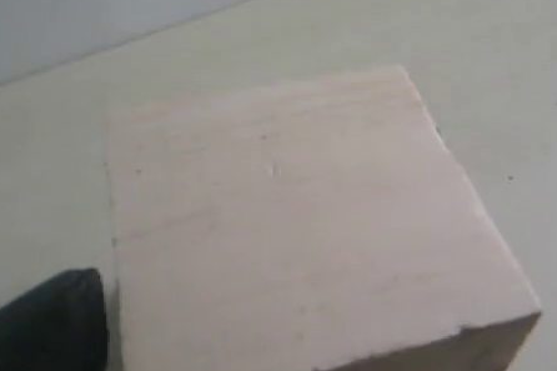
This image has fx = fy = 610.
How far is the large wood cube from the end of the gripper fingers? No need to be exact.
8 mm
